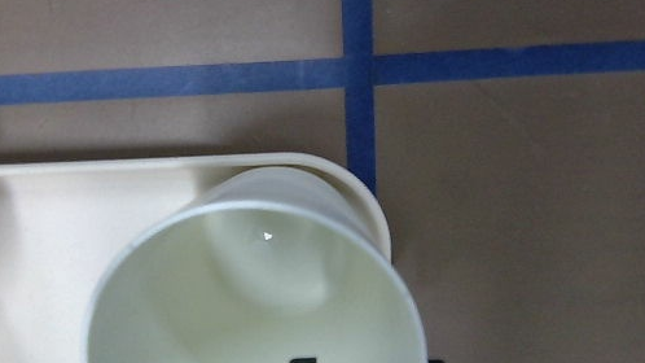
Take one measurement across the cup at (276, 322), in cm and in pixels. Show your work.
Physical span ≈ 8.0 cm
Opposite edges: (96, 291), (425, 349)
Span in the image = √((425 − 96)² + (349 − 291)²) = 334 px
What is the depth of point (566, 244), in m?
0.218
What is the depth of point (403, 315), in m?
0.155
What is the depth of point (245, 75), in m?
0.201
